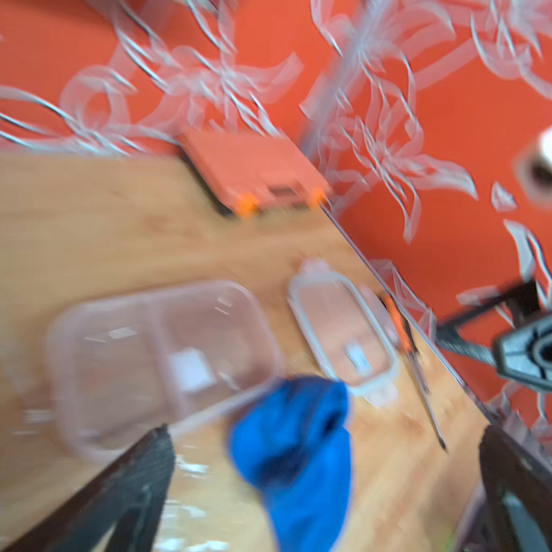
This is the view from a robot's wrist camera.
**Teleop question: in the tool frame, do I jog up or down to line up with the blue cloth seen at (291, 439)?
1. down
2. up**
1. down

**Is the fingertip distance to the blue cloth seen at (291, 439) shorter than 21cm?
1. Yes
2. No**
2. No

